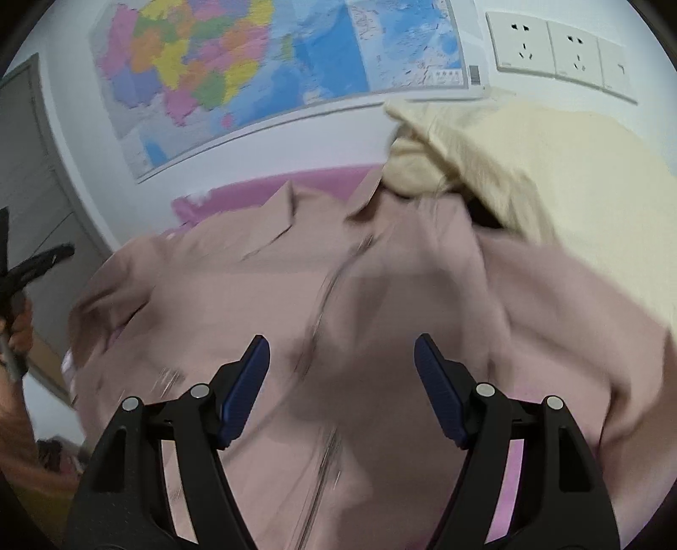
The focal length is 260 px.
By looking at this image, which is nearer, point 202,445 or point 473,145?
point 202,445

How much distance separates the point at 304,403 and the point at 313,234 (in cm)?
22.2

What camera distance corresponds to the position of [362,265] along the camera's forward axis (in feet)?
0.793

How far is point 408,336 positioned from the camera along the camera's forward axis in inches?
6.98

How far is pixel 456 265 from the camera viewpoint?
18.6 centimetres

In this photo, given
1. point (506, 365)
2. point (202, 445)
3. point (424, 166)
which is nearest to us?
point (202, 445)

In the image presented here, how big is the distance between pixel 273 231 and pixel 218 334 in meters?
0.179

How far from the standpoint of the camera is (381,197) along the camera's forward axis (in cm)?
32.0

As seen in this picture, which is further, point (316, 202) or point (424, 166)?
point (316, 202)

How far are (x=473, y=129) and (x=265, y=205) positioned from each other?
1.100 feet

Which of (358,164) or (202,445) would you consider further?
(358,164)

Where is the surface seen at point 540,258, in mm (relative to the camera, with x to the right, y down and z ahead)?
(143, -16, 146)

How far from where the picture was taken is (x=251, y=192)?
508 millimetres

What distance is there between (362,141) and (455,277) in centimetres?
31.2

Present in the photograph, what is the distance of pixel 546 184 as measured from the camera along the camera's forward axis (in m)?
0.155

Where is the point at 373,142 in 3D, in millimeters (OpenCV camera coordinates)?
(53, -229, 383)

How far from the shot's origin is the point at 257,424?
0.166 meters

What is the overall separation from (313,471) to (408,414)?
0.072 m

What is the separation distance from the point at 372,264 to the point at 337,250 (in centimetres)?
6.0

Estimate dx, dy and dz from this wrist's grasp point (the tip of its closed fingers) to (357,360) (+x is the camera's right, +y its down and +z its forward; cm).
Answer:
(1.0, 2.1, 5.1)

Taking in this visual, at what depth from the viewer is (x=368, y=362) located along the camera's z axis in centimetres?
17.6

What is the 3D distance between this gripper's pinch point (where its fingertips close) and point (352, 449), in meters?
0.071

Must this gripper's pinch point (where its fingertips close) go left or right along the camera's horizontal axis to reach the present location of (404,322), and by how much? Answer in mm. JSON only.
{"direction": "right", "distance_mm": 45}

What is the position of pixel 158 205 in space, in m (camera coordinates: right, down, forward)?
(-0.602, -0.248, 0.671)

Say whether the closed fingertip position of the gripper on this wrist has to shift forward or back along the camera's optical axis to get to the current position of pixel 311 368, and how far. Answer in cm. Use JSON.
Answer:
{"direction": "forward", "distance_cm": 5.9}

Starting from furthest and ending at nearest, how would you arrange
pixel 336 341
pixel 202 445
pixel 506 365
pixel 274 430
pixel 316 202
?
pixel 316 202
pixel 336 341
pixel 274 430
pixel 506 365
pixel 202 445

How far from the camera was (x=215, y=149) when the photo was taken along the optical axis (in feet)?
1.528
